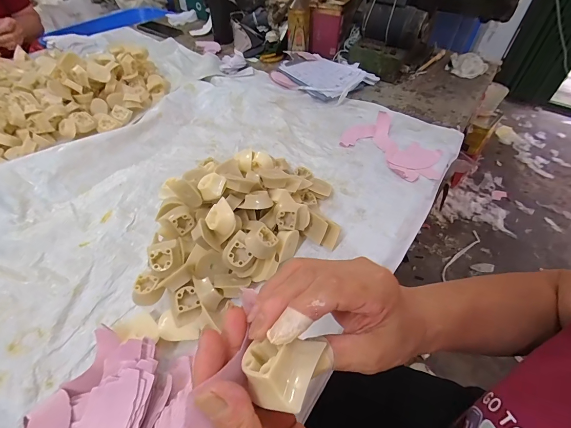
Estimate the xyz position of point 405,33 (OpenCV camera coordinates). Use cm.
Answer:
(30.9, -46.8, 76.7)

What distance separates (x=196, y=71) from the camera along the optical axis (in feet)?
2.814

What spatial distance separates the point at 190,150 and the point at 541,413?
624mm

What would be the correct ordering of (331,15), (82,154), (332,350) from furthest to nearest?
(331,15)
(82,154)
(332,350)

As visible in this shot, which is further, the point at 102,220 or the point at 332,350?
the point at 102,220

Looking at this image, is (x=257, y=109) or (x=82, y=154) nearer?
(x=82, y=154)

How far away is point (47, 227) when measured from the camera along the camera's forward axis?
471 millimetres

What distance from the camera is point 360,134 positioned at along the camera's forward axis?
67.3 centimetres

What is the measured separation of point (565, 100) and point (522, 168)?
2.823 ft

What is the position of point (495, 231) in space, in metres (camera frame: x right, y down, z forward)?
(0.980, 0.080, 1.382)

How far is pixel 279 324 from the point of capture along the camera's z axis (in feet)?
0.565

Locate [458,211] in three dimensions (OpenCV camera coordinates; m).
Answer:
(0.850, -0.014, 1.457)

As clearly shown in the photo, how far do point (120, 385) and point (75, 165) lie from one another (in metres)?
0.410

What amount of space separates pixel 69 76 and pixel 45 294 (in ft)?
1.665

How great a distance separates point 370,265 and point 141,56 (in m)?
0.800

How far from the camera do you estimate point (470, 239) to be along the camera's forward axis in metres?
1.341

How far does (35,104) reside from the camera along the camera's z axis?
587 millimetres

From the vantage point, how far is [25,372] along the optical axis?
1.113 feet

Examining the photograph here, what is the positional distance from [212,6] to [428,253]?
1.240 meters

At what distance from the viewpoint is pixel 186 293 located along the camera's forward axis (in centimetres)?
38.3

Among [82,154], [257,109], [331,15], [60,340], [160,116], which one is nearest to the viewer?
[60,340]

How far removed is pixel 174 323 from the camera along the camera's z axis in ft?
1.210

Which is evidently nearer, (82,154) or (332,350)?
(332,350)
